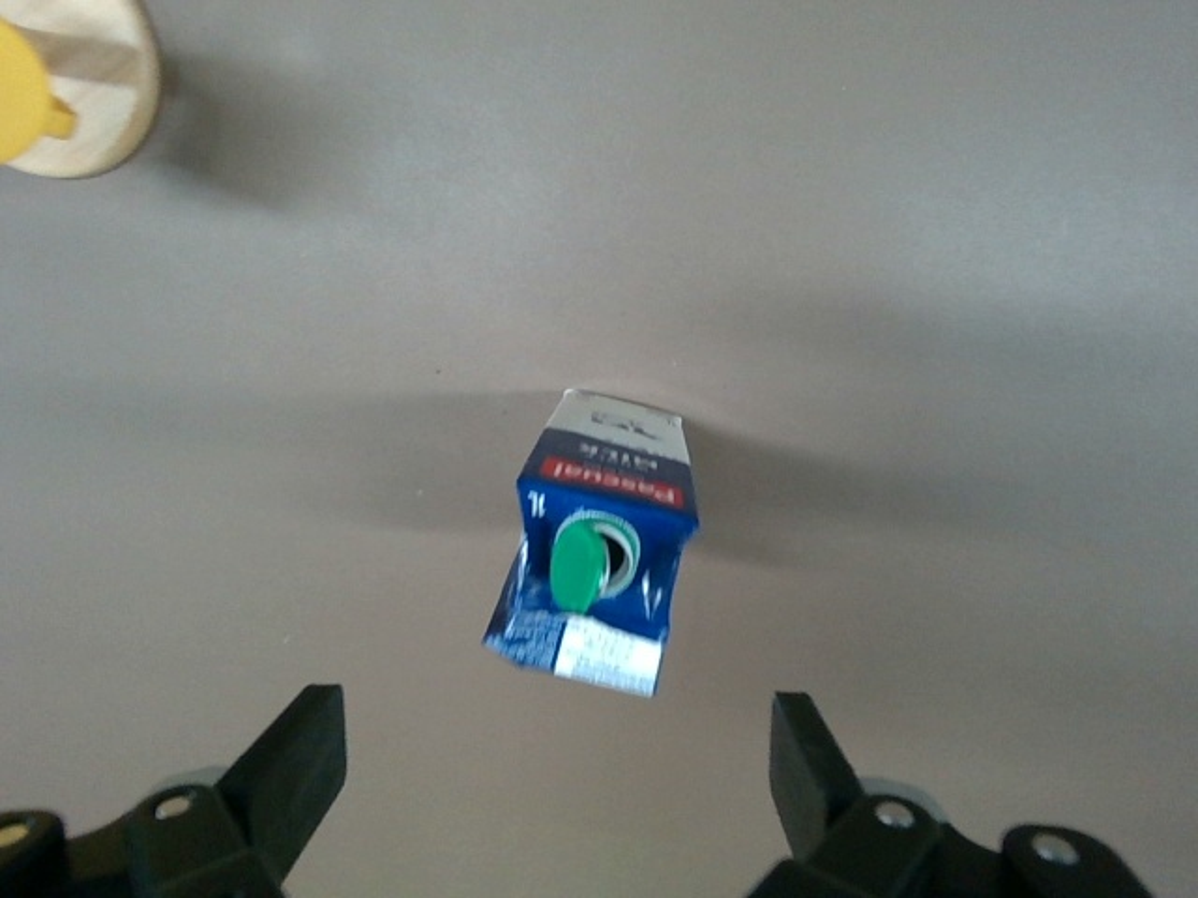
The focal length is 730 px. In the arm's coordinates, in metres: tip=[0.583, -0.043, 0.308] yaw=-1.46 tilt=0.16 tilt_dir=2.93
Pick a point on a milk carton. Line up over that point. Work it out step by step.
Milk carton: pixel (599, 552)
Going straight down, the gripper lands at: (589, 566)
Gap right in the image ≈ 0.003 m
Gap up in the image ≈ 0.004 m
Image right, in the arm's axes = (cos(yaw), sin(yaw)) = (cos(-1.46), sin(-1.46)) = (0.111, -0.994)
Image up, in the arm's axes = (-sin(yaw), cos(yaw)) = (0.994, 0.111)
Move = gap right × image right + gap up × image up = 0.003 × (0.111, -0.994) + 0.004 × (0.994, 0.111) = (0.004, -0.003) m
Target = tip + move = (0.583, -0.043) + (0.004, -0.003) = (0.587, -0.046) m
Distance to move = √(0.004² + (-0.003)²) = 0.005 m
Already lined up (within 0.02 m)? 0.005 < 0.02, so yes
